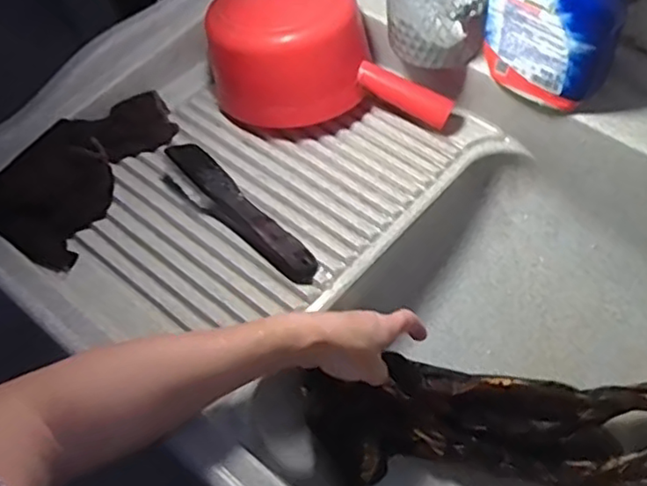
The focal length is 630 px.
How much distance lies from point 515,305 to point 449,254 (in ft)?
0.324

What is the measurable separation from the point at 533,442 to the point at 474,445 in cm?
6.0

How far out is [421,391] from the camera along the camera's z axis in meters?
0.607

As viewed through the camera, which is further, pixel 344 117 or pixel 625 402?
pixel 344 117

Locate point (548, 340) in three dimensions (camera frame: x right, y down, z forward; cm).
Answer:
(26.1, 11.3, 70.0)

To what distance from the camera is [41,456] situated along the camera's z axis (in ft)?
1.335

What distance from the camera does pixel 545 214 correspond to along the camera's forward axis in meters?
0.727

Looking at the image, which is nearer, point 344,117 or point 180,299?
point 180,299

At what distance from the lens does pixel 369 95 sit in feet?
2.408

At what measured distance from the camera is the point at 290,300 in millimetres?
607

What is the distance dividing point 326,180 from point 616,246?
1.111ft

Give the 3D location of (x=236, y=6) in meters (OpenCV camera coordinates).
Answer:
(-0.091, -0.252, 0.694)

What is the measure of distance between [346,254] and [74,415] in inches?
11.55

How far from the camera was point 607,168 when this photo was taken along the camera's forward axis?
0.629 meters

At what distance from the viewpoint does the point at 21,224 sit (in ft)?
2.177

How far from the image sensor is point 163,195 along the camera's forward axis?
705 mm

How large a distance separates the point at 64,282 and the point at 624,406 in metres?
0.566

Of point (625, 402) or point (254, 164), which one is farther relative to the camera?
point (254, 164)

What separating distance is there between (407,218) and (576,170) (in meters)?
0.199

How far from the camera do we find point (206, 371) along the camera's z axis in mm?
466

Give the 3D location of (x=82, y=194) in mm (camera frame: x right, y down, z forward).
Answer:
(-245, -50, 688)
